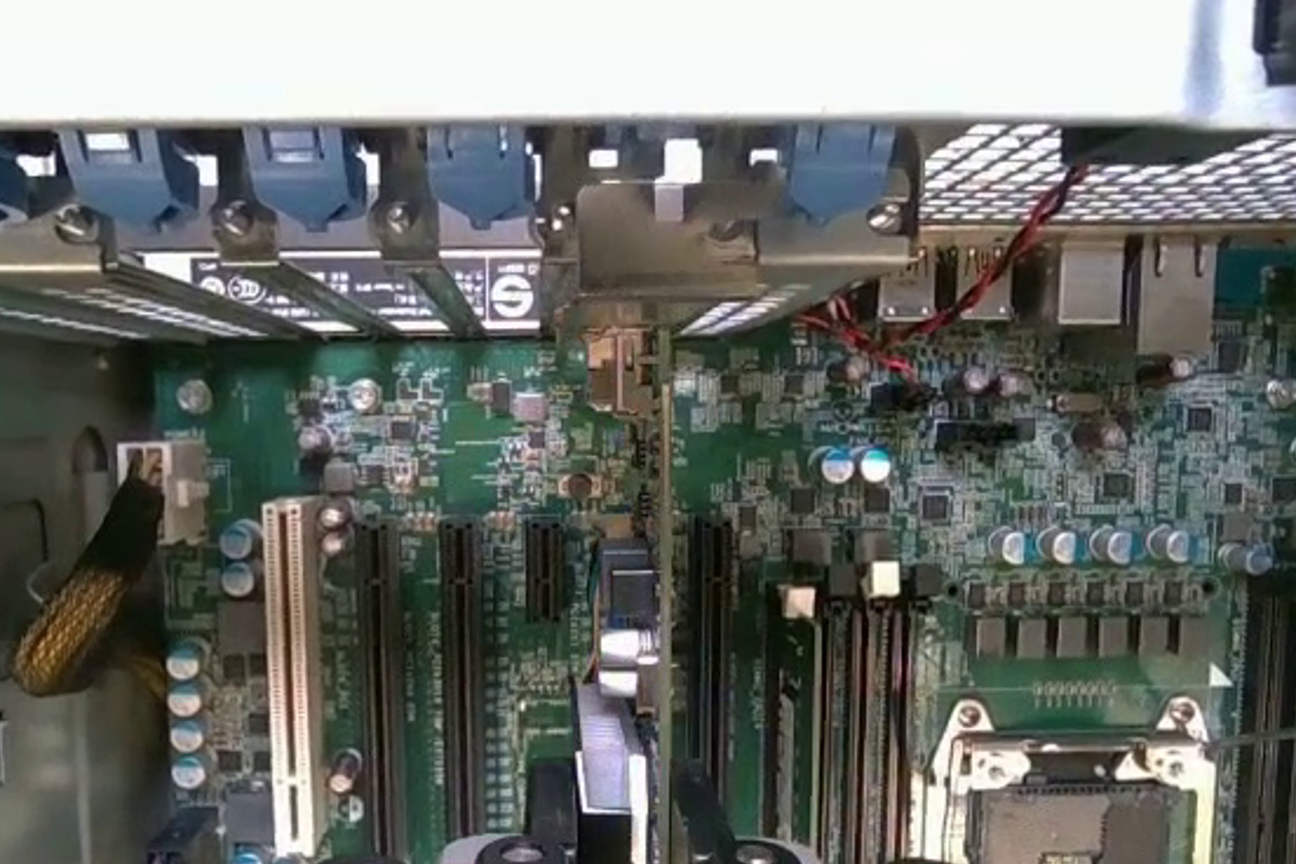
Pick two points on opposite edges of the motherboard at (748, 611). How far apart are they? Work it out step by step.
Actual size ≈ 27.7 cm
Edge pixels: (167, 611), (1273, 611)
Size in pixels = 1273 - 167 = 1106 px
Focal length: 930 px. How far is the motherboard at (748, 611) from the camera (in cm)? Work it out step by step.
Depth = focal length * actual size / size in pixels = 930 * 27.7 / 1106 = 23.3 cm
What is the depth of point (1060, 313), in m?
0.20
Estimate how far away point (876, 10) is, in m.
0.07
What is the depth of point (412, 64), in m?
0.07
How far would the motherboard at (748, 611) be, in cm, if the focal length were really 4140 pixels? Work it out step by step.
Depth = focal length * actual size / size in pixels = 4140 * 27.7 / 1106 = 103.7 cm
